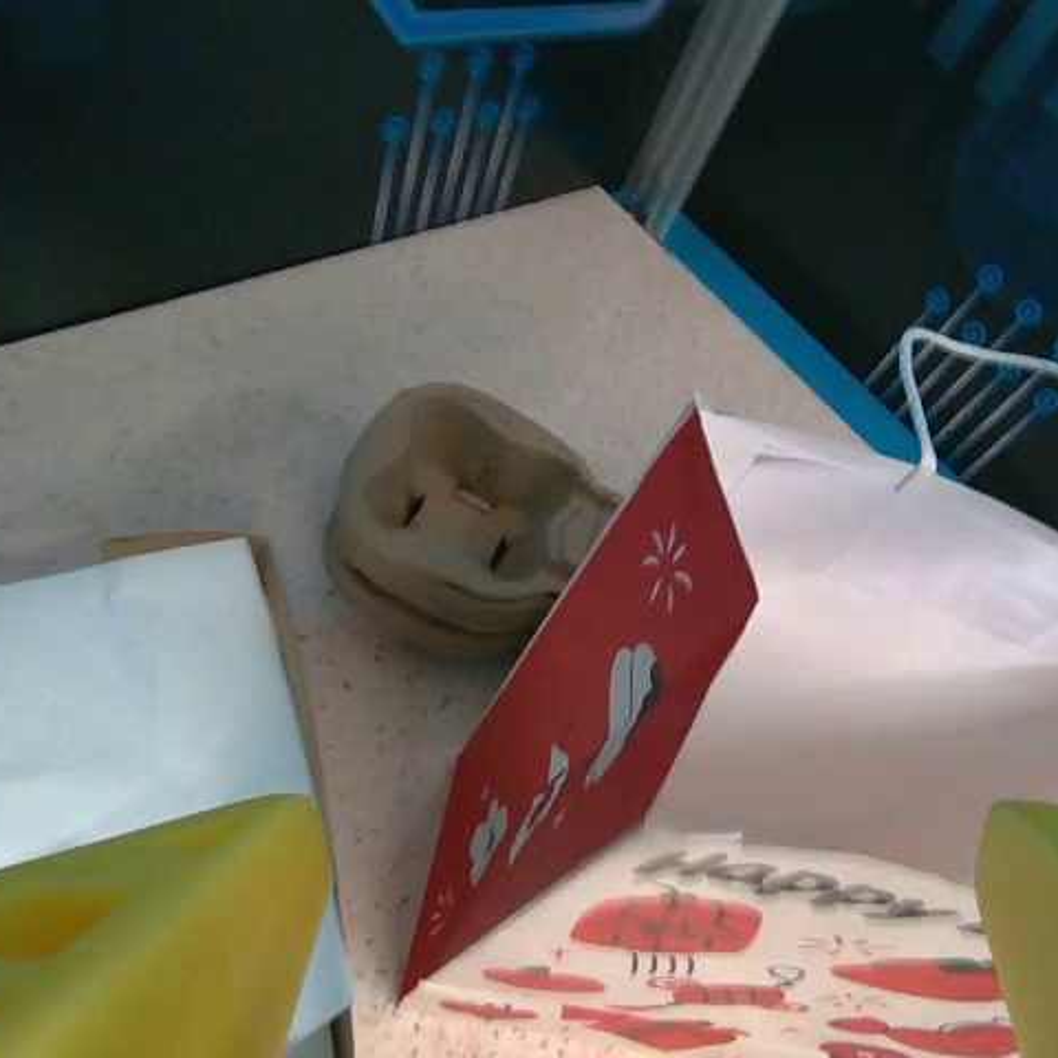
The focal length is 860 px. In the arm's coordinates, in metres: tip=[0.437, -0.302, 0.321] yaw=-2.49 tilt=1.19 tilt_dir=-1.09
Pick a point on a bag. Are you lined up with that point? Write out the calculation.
Bag: pixel (812, 644)
Where the gripper would land if lowered straight down: below the image
Gap right in the image ~ 0.105 m
Gap up in the image ~ 0.114 m
Image right, in the arm's axes = (cos(yaw), sin(yaw)) = (cos(-2.49), sin(-2.49)) = (-0.795, -0.606)
Image up, in the arm's axes = (-sin(yaw), cos(yaw)) = (0.606, -0.795)
Move = gap right * image right + gap up * image up = 0.105 * (-0.795, -0.606) + 0.114 * (0.606, -0.795) = (-0.014, -0.154) m
Target = tip + move = (0.437, -0.302) + (-0.014, -0.154) = (0.423, -0.456) m
Length of the move = sqrt((-0.014)**2 + (-0.154)**2) = 0.155 m
Lined up (within 0.02 m)? 0.155 >= 0.02, so no
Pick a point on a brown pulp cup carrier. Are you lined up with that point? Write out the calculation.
Brown pulp cup carrier: pixel (470, 512)
Where the gripper would land if lowered straight down: below the image
Gap right in the image ~ 0.008 m
Gap up in the image ~ 0.236 m
Image right, in the arm's axes = (cos(yaw), sin(yaw)) = (cos(-2.49), sin(-2.49)) = (-0.795, -0.606)
Image up, in the arm's axes = (-sin(yaw), cos(yaw)) = (0.606, -0.795)
Move = gap right * image right + gap up * image up = 0.008 * (-0.795, -0.606) + 0.236 * (0.606, -0.795) = (0.137, -0.192) m
Target = tip + move = (0.437, -0.302) + (0.137, -0.192) = (0.574, -0.494) m
Length of the move = sqrt(0.137**2 + (-0.192)**2) = 0.236 m
Lined up (within 0.02 m)? 0.236 >= 0.02, so no
